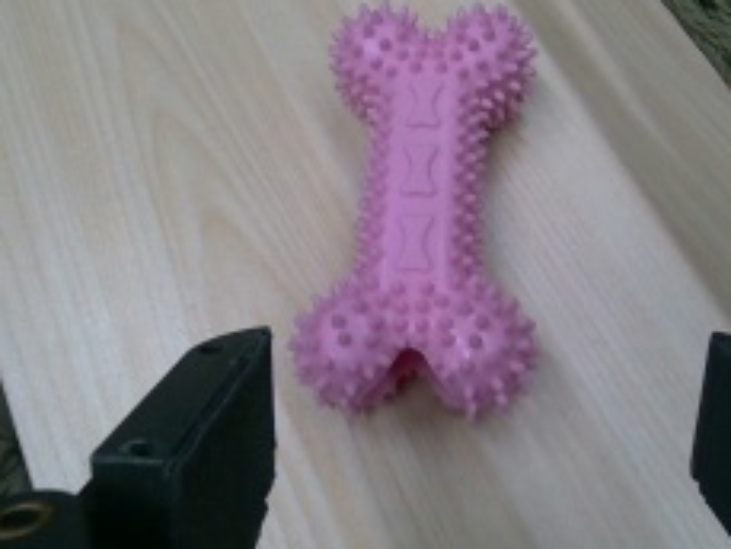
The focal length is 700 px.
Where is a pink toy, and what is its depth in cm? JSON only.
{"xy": [416, 314], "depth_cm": 16.1}
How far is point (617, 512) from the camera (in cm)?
17.0
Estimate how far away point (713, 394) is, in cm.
9.6
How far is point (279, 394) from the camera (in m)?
0.184
